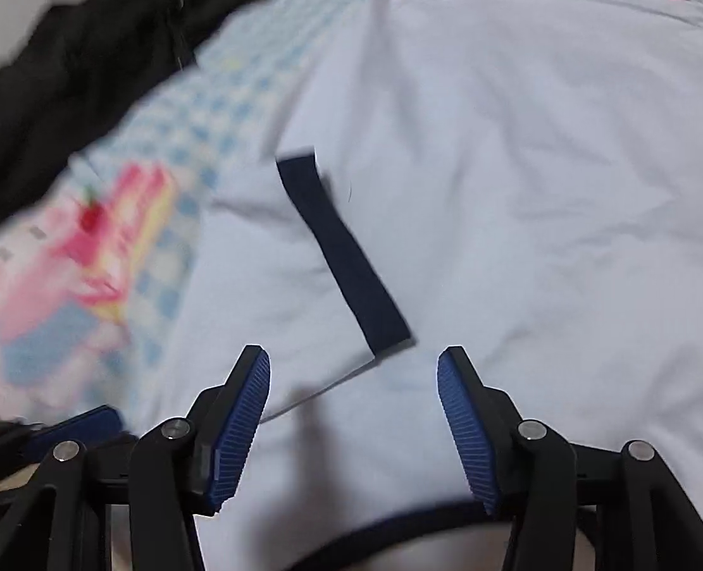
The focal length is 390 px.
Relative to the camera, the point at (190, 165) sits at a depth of 22.4 centimeters.
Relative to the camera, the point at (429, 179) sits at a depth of 17.6 centimeters.
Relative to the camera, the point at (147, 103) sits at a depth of 29.4 centimeters.
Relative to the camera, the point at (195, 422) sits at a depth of 7.9 centimeters.
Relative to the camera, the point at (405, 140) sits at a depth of 19.0 centimeters.
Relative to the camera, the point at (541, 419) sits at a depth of 11.2 centimeters.
